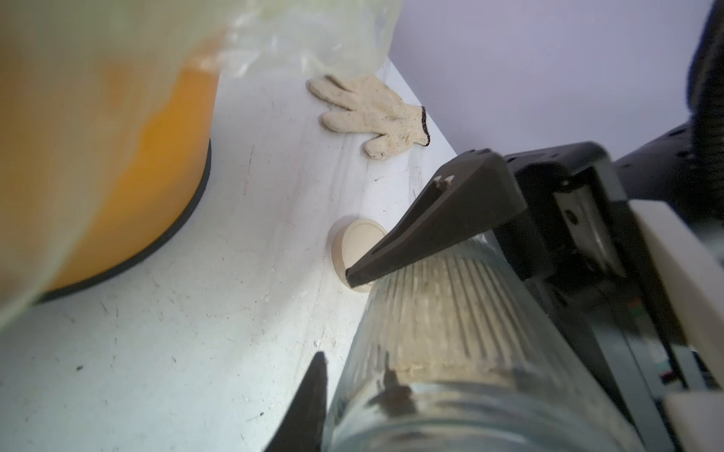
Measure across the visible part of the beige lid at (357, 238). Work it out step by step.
Real size ≈ 7.3 cm
Edges: (335, 270), (371, 220)
Size in the image = √((371 − 335)² + (270 − 220)²) = 62 px
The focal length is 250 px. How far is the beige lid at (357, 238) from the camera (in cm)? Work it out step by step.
Distance = focal length × real size / size in the image = 250 × 7.3 / 62 = 29.4 cm
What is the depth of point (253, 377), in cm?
21.3
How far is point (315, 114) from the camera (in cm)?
32.8
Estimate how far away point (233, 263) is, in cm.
22.7
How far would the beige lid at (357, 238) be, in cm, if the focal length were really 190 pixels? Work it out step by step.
Distance = focal length × real size / size in the image = 190 × 7.3 / 62 = 22.4 cm
